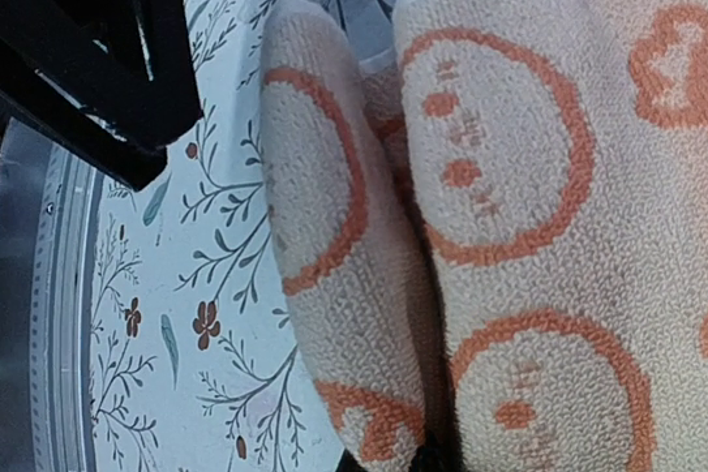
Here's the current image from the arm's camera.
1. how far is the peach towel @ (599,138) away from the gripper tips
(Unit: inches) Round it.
3
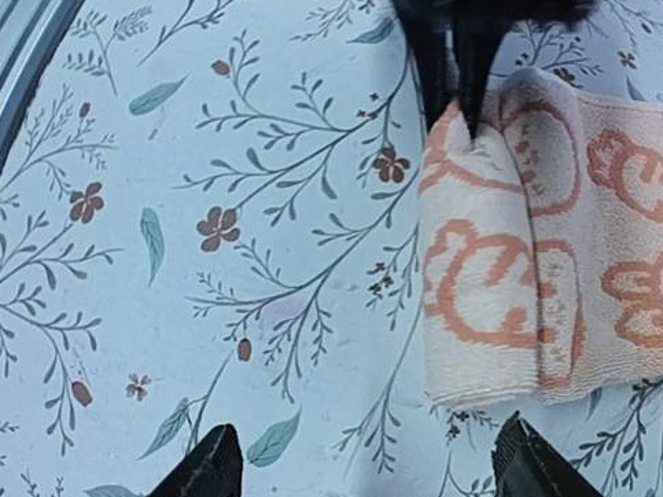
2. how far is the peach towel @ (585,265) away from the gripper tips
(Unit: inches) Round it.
4
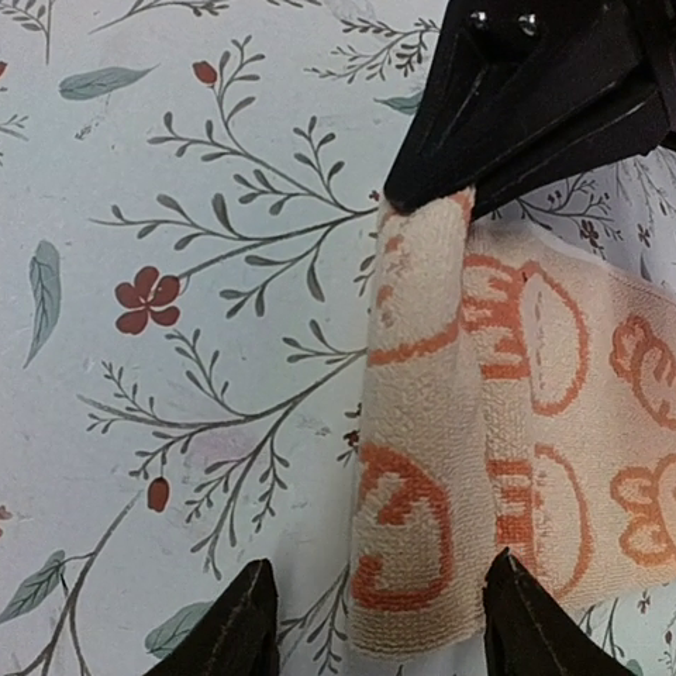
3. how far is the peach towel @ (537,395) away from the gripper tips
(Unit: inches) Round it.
3
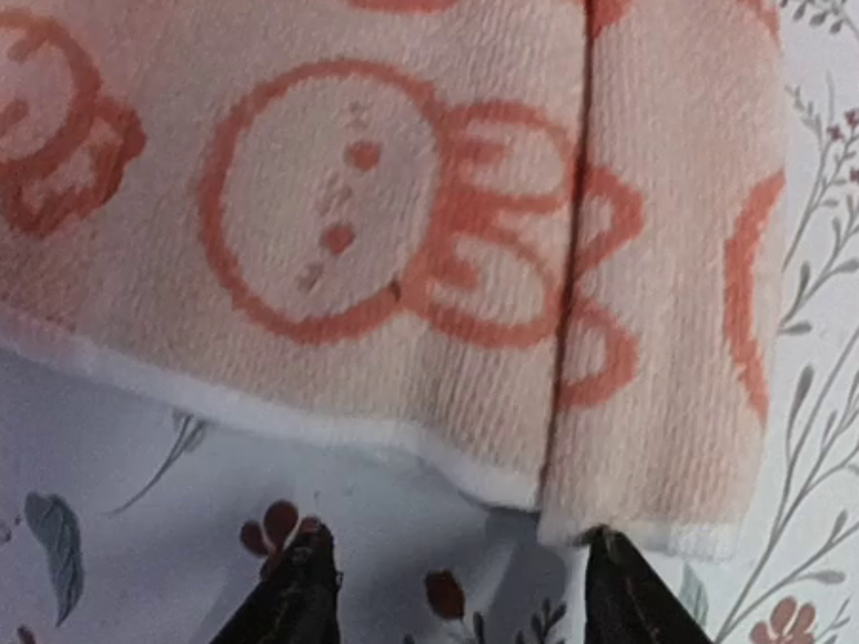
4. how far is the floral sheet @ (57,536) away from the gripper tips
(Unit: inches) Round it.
3
